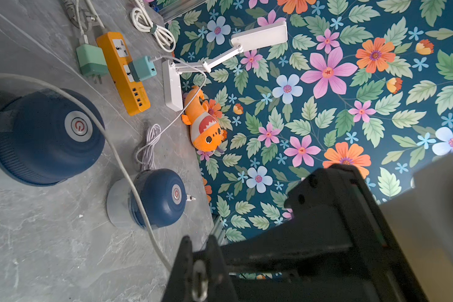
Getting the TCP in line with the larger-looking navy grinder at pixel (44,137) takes 13.2 cm to the left and 0.3 cm up.
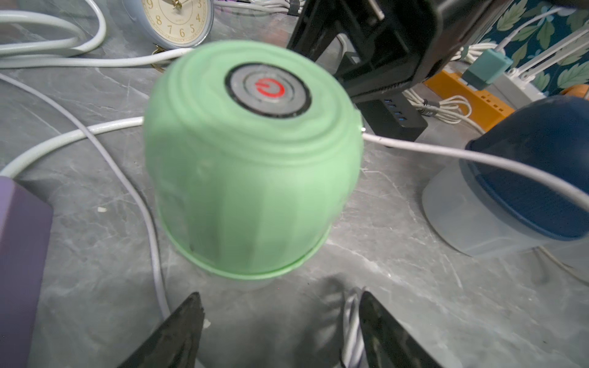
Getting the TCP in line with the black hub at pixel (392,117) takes 12.7 cm to the right and 4.5 cm up.
